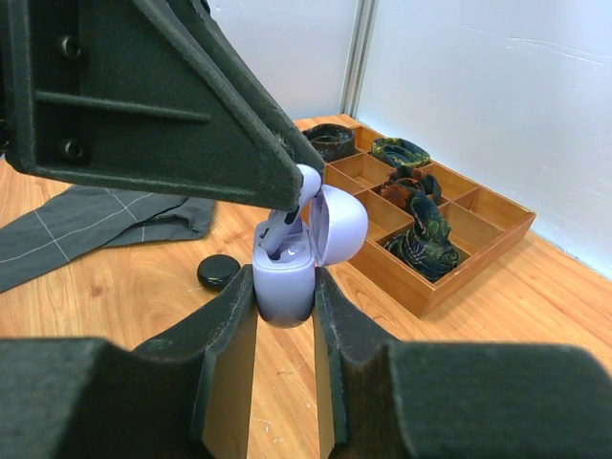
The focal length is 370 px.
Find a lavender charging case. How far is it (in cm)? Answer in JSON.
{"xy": [285, 277], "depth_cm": 11.4}
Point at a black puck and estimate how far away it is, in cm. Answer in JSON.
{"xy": [218, 273], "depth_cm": 40.9}
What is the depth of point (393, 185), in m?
0.497
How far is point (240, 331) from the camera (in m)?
0.096
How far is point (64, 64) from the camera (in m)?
0.107
